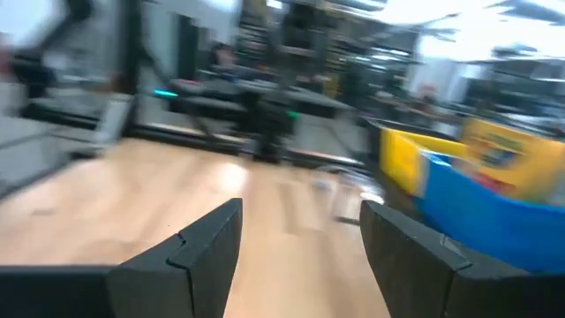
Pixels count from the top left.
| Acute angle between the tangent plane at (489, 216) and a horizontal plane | 75 degrees |
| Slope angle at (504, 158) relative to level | 88 degrees |
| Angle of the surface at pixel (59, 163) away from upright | 90 degrees |
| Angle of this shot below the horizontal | 18 degrees |
